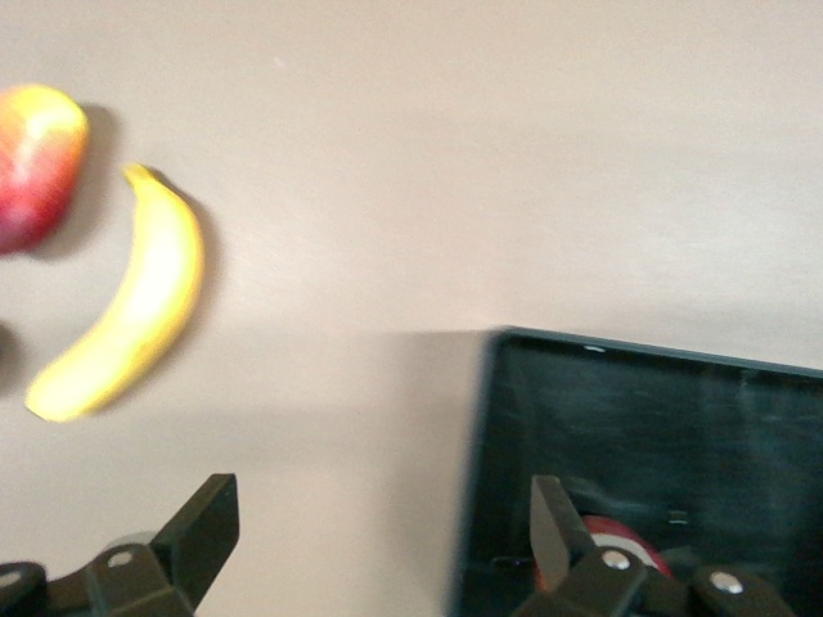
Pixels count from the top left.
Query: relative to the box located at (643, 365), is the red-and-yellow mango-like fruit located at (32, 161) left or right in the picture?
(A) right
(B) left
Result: B
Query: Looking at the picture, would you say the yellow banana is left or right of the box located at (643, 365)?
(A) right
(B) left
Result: B
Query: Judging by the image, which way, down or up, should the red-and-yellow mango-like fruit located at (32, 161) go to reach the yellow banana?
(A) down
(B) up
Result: A
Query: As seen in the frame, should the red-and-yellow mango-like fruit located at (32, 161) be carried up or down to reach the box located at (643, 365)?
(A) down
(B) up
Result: A
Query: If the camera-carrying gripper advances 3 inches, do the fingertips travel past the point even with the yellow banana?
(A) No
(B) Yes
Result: A
